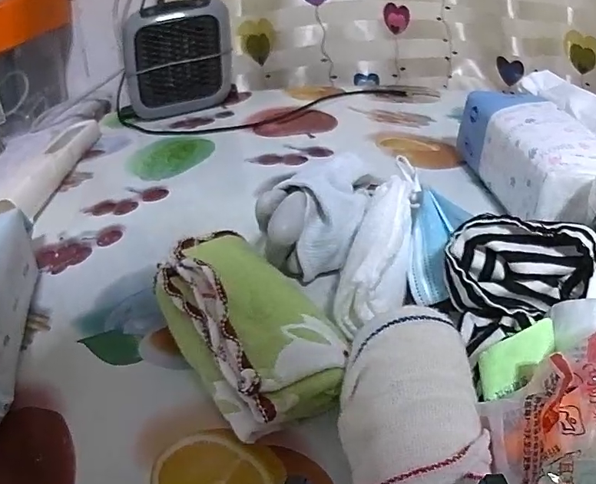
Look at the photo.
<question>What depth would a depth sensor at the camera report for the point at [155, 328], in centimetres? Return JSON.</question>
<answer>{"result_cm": 23.4}</answer>
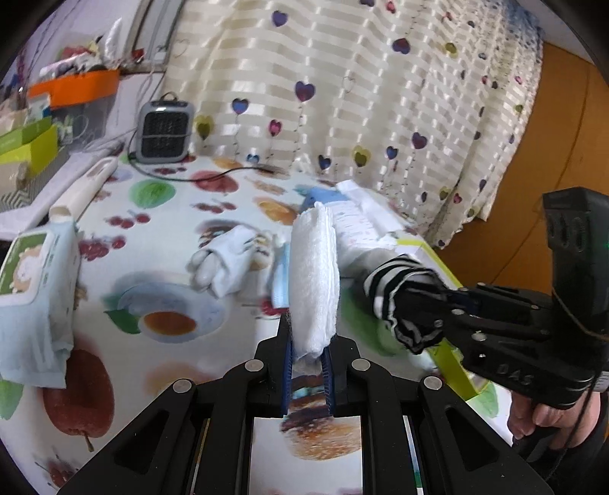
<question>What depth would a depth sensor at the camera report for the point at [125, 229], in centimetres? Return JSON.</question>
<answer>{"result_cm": 23.7}</answer>
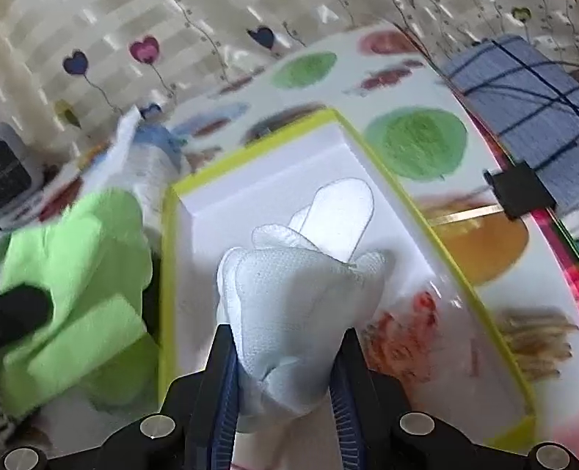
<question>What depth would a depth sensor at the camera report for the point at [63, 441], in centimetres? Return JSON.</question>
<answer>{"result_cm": 25.2}</answer>
